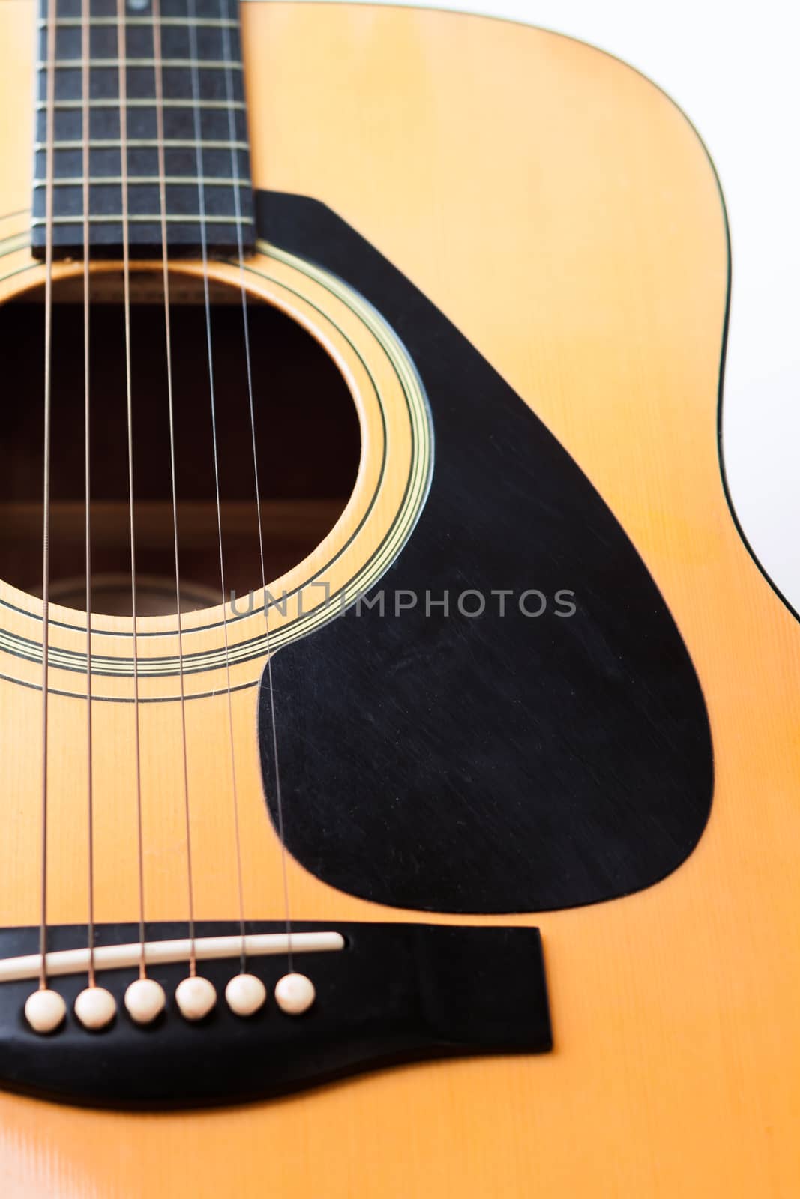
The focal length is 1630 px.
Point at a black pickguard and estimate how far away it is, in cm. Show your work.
Pixel: (488, 689)
Edges: (320, 204), (536, 909)
Size in the image = sqrt((536 - 320)^2 + (909 - 204)^2) = 737 px
Physical size: about 16.1 cm
Distance = focal length * physical size / size in the image = 1630 * 16.1 / 737 = 35.6 cm
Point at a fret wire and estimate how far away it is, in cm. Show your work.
Pixel: (144, 219)
Edges: (31, 221), (252, 221)
Size in the image = 252 - 31 = 221 px
Physical size: about 5.6 cm
Distance = focal length * physical size / size in the image = 1630 * 5.6 / 221 = 41.3 cm
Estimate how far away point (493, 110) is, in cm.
44.0
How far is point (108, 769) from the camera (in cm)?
34.0
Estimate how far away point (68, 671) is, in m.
0.35
